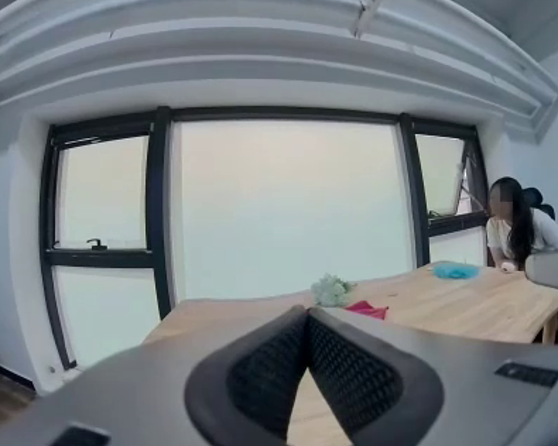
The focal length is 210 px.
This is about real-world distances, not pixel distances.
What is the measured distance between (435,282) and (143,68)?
5.606 feet

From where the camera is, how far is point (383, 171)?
134.4 centimetres

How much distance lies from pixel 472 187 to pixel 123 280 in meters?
2.812

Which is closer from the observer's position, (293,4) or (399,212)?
(293,4)

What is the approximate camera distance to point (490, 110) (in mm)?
1123

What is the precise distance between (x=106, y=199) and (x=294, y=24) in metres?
1.435

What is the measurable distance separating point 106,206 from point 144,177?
1.036ft

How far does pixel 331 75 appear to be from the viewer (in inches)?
37.53

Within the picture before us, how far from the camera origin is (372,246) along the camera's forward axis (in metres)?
1.319

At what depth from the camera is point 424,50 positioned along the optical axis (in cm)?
84.6

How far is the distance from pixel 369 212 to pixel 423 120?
88.6cm

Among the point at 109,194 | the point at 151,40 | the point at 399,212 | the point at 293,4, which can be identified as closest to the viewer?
the point at 293,4

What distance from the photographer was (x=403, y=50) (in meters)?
0.886

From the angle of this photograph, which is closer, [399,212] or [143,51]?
[143,51]

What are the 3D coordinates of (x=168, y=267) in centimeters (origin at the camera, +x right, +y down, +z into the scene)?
(-60.7, 25.4, 112.7)

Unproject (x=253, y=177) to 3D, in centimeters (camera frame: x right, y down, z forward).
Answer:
(-15.4, -27.2, 124.5)

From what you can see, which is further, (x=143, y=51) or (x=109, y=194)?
(x=109, y=194)

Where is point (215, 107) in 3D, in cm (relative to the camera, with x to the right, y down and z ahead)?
(-40.0, -68.9, 116.5)

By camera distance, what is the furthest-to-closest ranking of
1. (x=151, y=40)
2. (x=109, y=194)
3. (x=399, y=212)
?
(x=399, y=212)
(x=109, y=194)
(x=151, y=40)

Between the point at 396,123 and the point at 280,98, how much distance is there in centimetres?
89.9

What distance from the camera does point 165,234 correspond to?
111.8 cm

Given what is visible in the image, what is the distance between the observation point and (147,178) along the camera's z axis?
1089mm

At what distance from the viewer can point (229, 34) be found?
823mm
